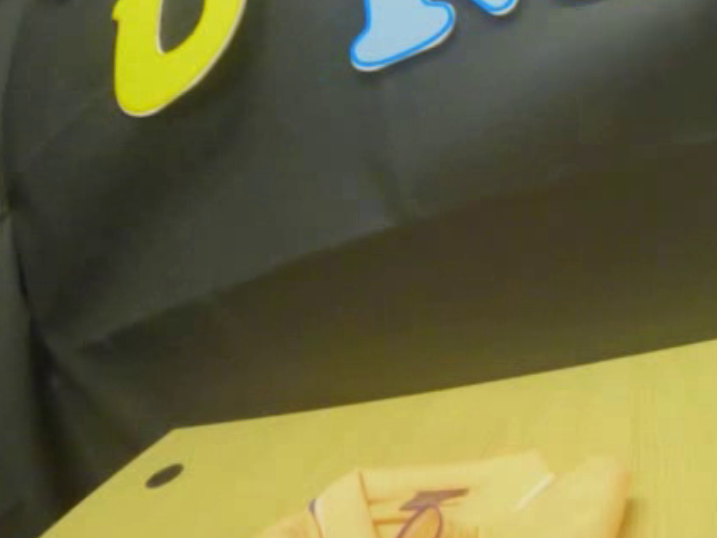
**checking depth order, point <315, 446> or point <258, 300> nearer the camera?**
Point <315, 446>.

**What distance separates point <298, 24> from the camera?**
~53.9 cm.

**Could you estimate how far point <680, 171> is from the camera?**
~37.5 cm.

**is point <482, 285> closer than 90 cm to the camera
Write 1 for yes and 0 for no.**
1

